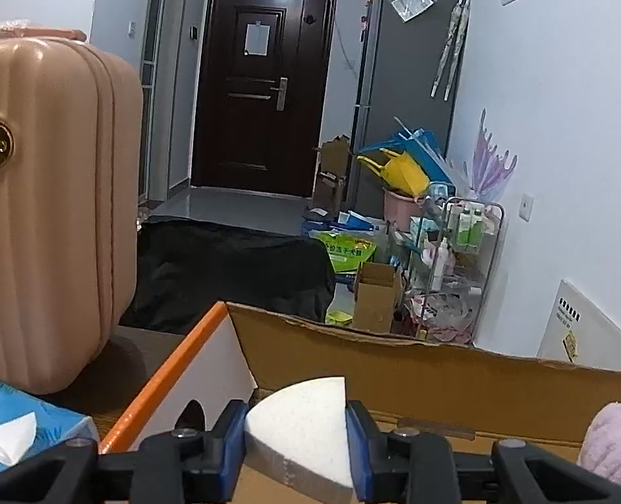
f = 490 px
The z-distance from the camera to the sponge at pixel [300, 431] is 0.128 meters.
Between the spot at [312, 219] and the spot at [81, 144], the one that comes first in depth is the spot at [81, 144].
From the viewpoint of this photo, the spot at [216, 45] is 4.158 meters away.
Of the two, the spot at [6, 211] and the spot at [568, 429], the farther is the spot at [568, 429].
